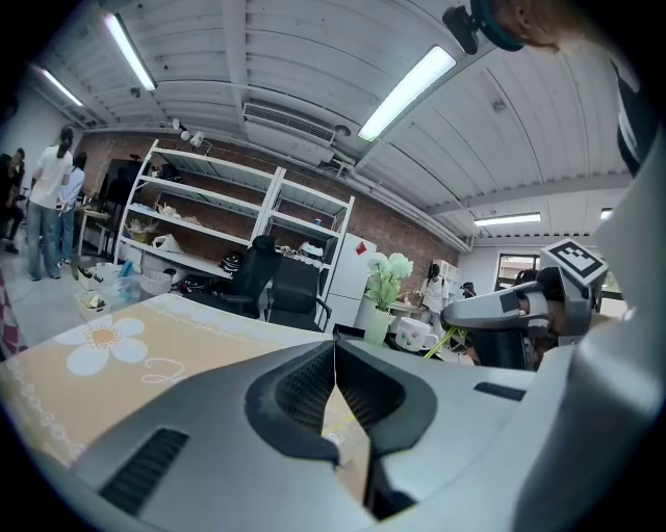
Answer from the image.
How much farther from the camera is the spot at pixel 300,160 than the spot at pixel 238,275? A rough figure will do. Don't use digits.
Answer: Ninety-four centimetres.
Where along the depth axis is the spot at pixel 358,283, counting from the camera? A rough figure will do. Don't use digits.
Answer: Two hundred fourteen centimetres.
Does the spot at pixel 425,185 appear closer to the camera than the spot at pixel 235,351 in this picture? Answer yes or no.
Answer: No.
Distance from camera to the spot at pixel 315,224: does it exceed 100 centimetres? Answer yes or no.
Answer: Yes.
How far off is the spot at pixel 215,202 from whoever took this picture? A rough figure will do. Don't use digits.
Answer: One hundred eighty-one centimetres.
